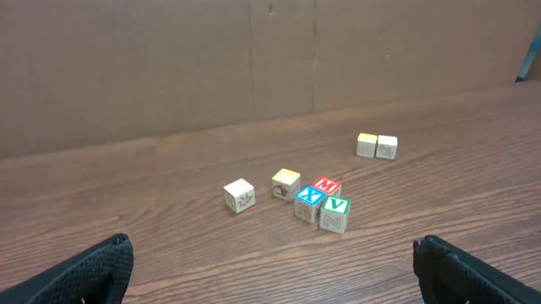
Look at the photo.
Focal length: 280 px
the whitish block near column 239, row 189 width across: 1.7 inches.
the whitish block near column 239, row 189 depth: 14.3 inches.
